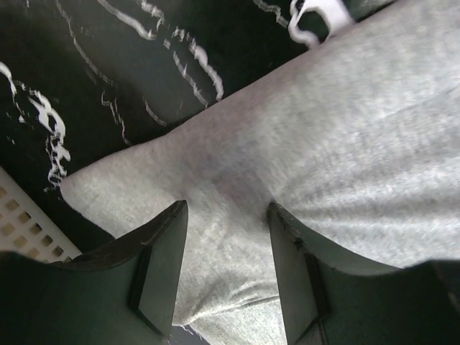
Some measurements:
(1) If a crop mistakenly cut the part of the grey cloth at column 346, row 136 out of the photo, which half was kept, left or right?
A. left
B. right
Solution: A
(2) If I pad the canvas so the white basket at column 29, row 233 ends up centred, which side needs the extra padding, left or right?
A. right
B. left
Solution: B
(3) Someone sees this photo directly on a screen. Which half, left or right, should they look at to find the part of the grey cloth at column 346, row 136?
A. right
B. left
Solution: A
